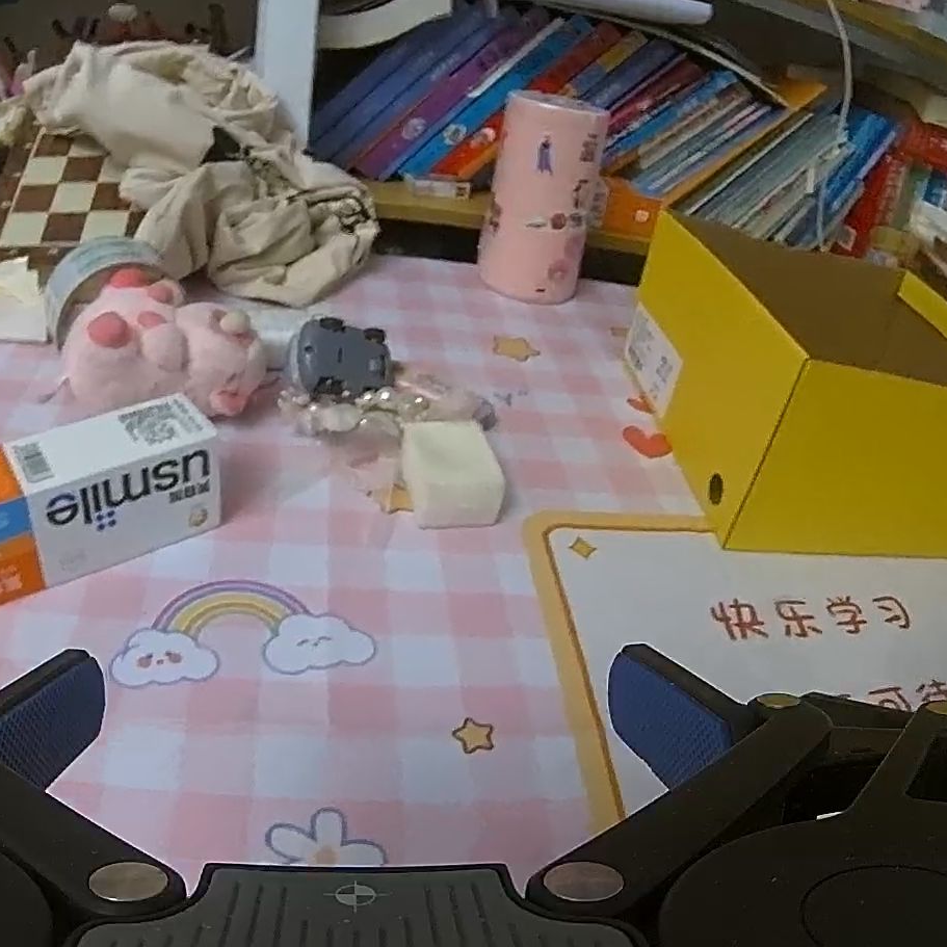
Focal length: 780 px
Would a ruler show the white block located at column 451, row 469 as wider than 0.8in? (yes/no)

yes

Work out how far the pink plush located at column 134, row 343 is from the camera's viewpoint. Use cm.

37.2

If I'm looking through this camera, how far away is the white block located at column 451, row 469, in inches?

14.5

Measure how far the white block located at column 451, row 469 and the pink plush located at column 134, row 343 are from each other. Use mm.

168

